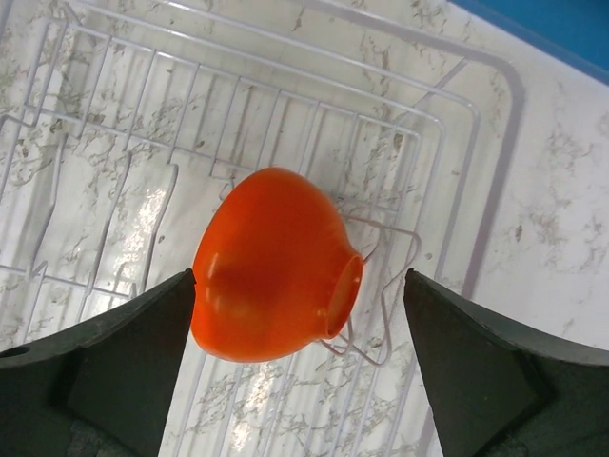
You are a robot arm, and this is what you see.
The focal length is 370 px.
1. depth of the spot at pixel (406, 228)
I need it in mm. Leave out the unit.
301
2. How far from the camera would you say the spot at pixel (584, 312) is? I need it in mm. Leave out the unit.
318
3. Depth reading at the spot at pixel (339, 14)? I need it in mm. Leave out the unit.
291
